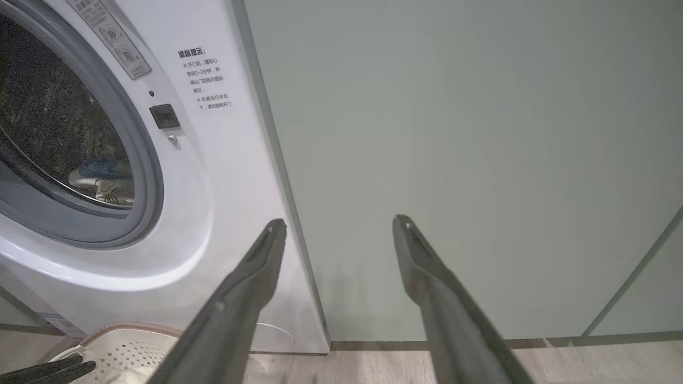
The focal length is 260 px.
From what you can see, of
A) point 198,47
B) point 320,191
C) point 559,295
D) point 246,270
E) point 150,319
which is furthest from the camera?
point 150,319

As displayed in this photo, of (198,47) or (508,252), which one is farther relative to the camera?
(508,252)

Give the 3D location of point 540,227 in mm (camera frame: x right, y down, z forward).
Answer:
(225, 40, 286)

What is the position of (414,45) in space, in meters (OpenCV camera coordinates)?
(0.056, -0.108, 0.191)

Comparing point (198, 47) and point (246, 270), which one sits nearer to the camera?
point (246, 270)

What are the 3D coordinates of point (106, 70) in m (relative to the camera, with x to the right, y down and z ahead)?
(-0.214, -0.111, 0.229)

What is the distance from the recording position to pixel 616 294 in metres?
0.352

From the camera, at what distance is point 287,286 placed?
1.205 ft

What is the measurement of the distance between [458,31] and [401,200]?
154mm

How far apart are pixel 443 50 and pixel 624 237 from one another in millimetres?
321

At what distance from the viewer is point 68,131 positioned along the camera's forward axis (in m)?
0.373

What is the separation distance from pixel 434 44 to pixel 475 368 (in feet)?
0.670

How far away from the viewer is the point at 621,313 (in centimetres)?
37.7

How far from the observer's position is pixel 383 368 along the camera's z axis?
48.7 centimetres

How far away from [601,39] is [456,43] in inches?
4.34

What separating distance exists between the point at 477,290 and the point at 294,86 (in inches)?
13.63

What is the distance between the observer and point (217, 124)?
0.762 ft

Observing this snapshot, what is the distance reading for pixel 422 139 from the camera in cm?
23.3

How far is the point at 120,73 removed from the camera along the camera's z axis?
0.751 ft

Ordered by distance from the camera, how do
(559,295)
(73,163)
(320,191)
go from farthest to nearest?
1. (73,163)
2. (559,295)
3. (320,191)

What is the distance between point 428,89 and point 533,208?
17.9cm

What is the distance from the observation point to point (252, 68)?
20.7 centimetres

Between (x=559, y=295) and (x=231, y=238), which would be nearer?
(x=231, y=238)
